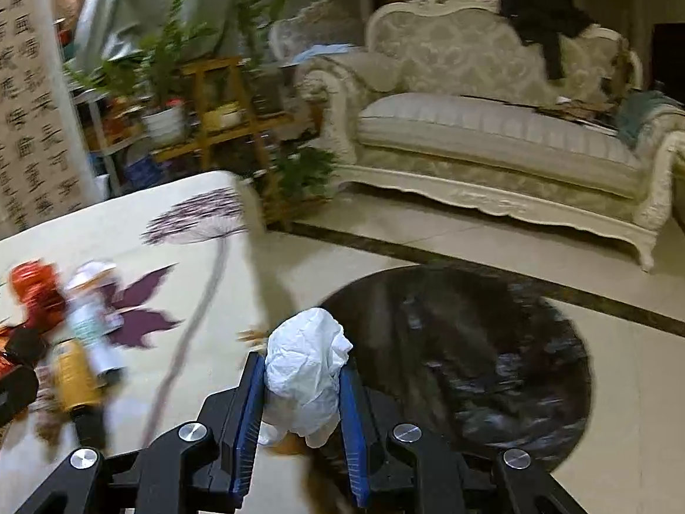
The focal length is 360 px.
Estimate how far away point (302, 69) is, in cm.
150.4
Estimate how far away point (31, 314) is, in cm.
21.7
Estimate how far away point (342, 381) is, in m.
0.106
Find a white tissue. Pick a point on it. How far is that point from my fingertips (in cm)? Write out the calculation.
Where the fingertips would meet: pixel (305, 375), depth ≈ 12.9 cm
White tissue: pixel (308, 351), depth ≈ 11.2 cm
Ahead = object depth - fingertip depth = 11.2 - 12.9 = -1.7 cm
Right of the fingertips ≈ 0.1 cm
Down from the fingertips ≈ -1.3 cm
Distance = √(ahead² + right² + down²) = √((-1.7)² + 0.1² + (-1.3)²) = 2.1 cm
